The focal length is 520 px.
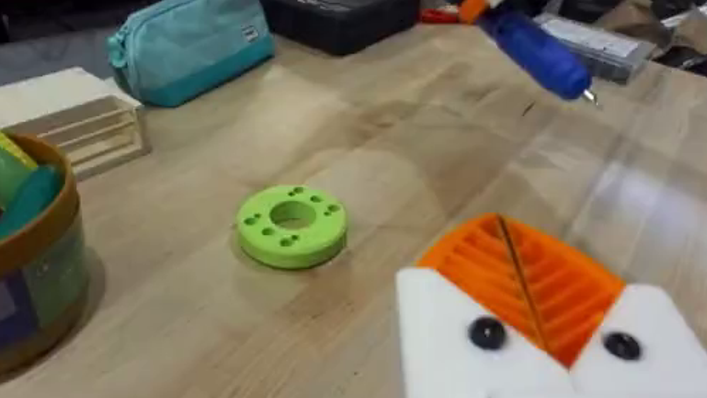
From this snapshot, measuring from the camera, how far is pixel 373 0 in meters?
0.778

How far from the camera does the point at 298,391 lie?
314 millimetres

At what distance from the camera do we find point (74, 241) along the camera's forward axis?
31.5cm

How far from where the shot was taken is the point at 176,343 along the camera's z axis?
0.336 meters

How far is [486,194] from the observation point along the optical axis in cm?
50.0

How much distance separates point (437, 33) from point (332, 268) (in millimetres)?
595

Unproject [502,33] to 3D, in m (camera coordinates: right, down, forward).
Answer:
(0.145, -0.161, 0.502)

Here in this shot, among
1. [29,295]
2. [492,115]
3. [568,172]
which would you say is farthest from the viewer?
[492,115]

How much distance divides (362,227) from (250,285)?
11.2cm

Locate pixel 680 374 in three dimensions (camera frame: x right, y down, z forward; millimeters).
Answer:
(66, 35, 101)

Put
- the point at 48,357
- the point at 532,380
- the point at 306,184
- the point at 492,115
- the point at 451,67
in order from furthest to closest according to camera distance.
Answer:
1. the point at 451,67
2. the point at 492,115
3. the point at 306,184
4. the point at 48,357
5. the point at 532,380

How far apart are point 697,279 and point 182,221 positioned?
43.7cm

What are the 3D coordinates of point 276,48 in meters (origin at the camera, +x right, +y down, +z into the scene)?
(-0.109, -0.216, 0.755)

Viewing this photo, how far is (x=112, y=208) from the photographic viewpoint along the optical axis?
440 mm

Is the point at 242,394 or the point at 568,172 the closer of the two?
the point at 242,394

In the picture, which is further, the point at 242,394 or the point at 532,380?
the point at 242,394

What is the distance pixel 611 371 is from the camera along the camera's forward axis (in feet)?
0.336

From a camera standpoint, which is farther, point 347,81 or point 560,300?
point 347,81

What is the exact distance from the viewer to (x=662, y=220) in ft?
1.602

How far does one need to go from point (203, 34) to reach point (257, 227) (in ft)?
1.039

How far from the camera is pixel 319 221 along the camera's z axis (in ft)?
1.365

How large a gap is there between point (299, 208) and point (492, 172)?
0.217m

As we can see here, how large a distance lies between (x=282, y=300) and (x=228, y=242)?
0.077 meters
